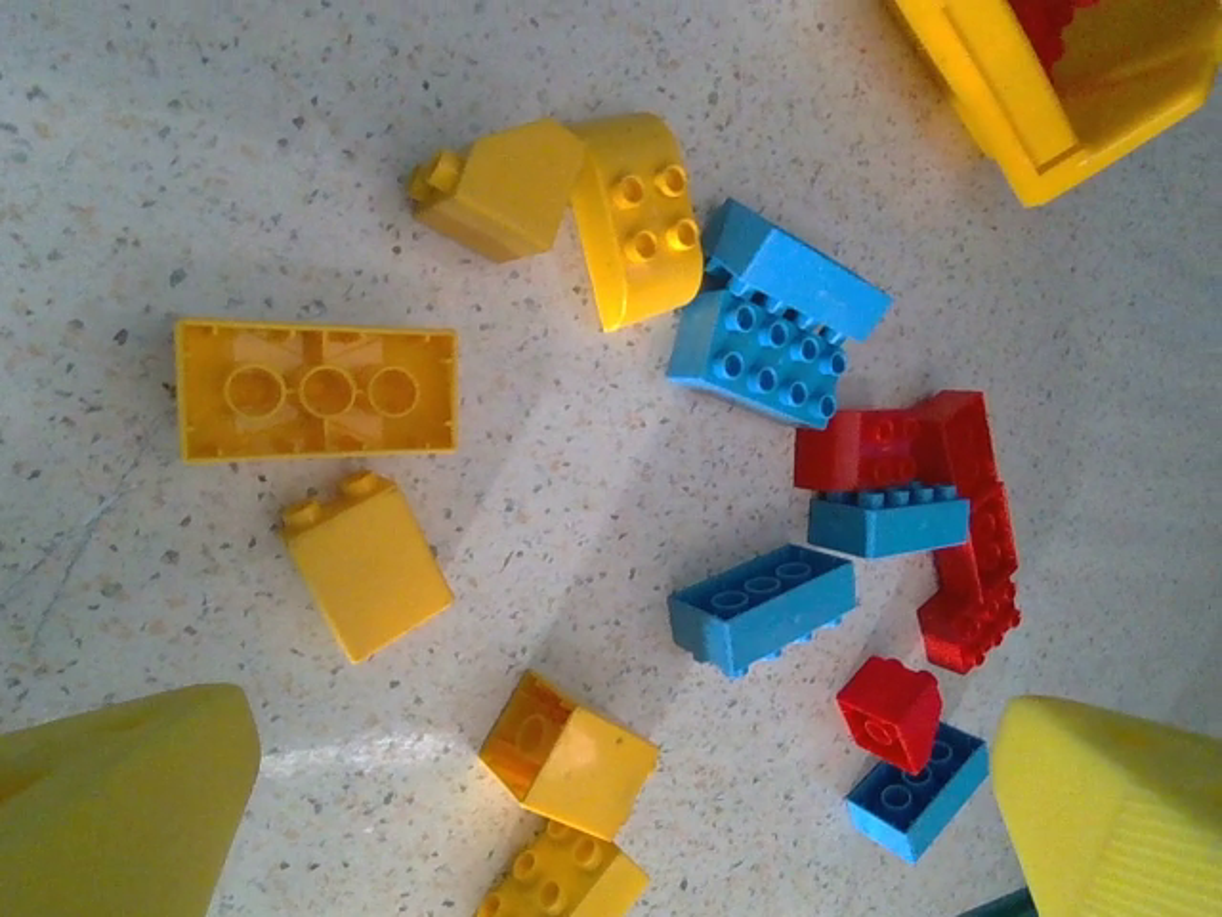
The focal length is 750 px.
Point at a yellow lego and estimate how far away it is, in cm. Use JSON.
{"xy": [264, 390], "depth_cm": 17.3}
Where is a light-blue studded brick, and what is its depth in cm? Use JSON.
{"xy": [898, 520], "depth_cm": 28.6}
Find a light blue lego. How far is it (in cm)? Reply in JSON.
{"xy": [736, 619], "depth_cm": 24.5}
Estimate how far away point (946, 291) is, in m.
0.337
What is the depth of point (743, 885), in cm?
30.8
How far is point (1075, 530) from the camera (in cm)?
42.9
